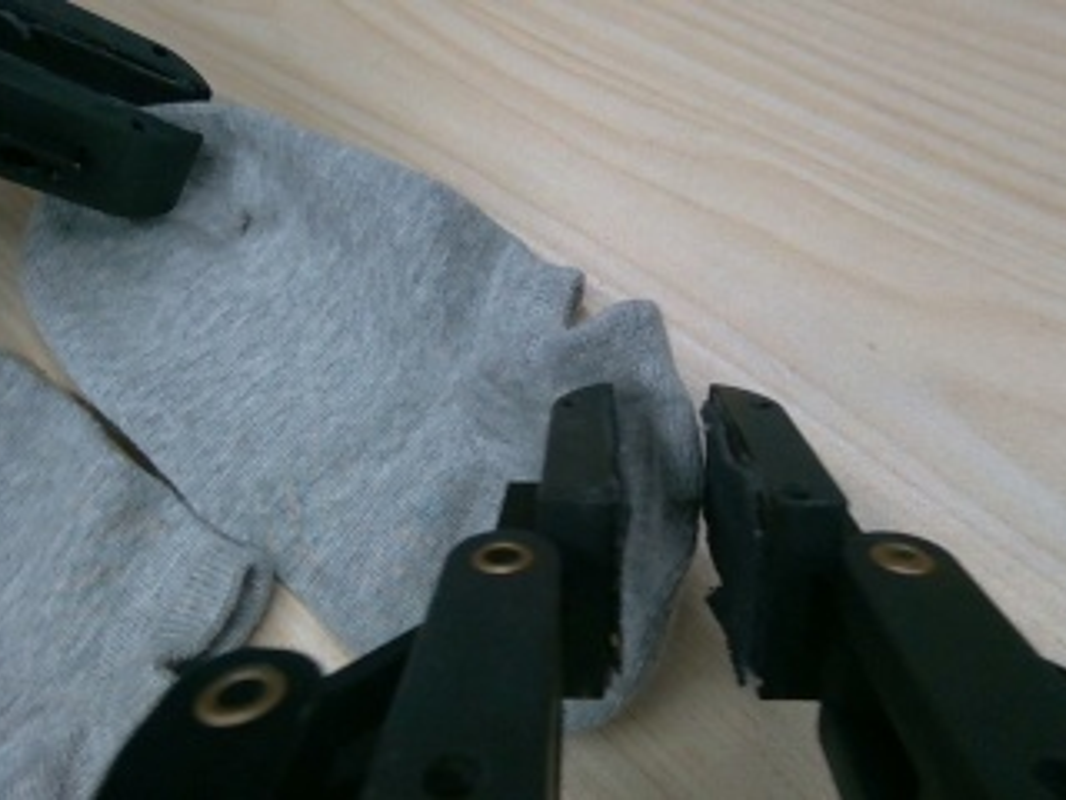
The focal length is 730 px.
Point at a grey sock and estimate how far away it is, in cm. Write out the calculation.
Pixel: (318, 335)
Edges: (276, 556), (474, 208)
Size in pixels = √((474 - 276)² + (556 - 208)²) = 400 px
Physical size ≈ 7.5 cm
Depth = focal length × physical size / size in pixels = 730 × 7.5 / 400 = 13.7 cm
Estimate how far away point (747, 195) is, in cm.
15.8
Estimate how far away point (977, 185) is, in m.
0.154
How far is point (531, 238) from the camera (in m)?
0.158
